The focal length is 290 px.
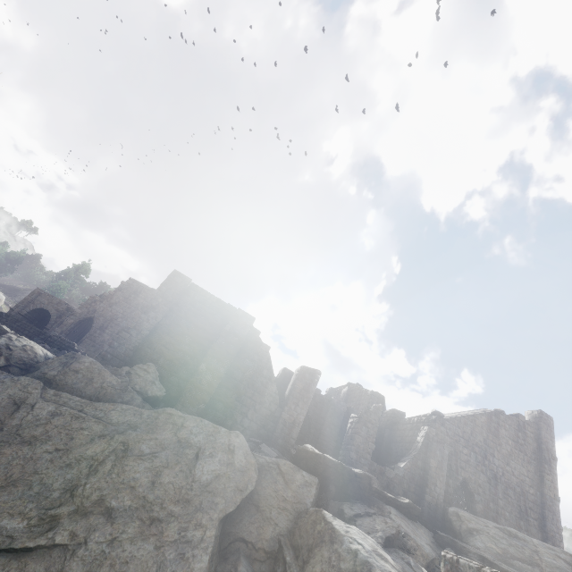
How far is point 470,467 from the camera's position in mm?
19188

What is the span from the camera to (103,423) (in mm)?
10195

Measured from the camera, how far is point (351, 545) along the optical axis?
26.4ft

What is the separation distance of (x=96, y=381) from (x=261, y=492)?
26.8 feet

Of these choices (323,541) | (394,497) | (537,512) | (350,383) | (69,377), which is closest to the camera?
(323,541)

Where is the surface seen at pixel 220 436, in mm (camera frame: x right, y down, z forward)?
(-2530, 5800, 11016)

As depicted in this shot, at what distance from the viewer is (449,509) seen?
1584cm

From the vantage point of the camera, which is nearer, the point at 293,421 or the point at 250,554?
the point at 250,554

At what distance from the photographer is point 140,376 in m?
13.1

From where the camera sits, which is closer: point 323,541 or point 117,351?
point 323,541

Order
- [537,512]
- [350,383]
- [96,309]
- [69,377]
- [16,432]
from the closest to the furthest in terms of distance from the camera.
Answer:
[16,432], [69,377], [537,512], [96,309], [350,383]

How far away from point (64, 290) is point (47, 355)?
64.4m

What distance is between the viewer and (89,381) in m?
12.1

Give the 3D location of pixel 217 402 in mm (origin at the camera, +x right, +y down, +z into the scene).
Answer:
(-3735, 6372, 15625)

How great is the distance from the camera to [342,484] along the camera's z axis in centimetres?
1314

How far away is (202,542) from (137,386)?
6.72m

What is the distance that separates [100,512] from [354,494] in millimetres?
10455

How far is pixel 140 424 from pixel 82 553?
3.75m

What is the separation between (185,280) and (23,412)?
9.77 meters

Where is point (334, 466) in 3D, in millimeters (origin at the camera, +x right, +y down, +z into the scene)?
(2190, 8138, 12859)

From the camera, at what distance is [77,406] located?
1059 cm

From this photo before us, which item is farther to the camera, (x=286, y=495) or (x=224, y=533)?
(x=286, y=495)

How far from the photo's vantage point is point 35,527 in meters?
7.51
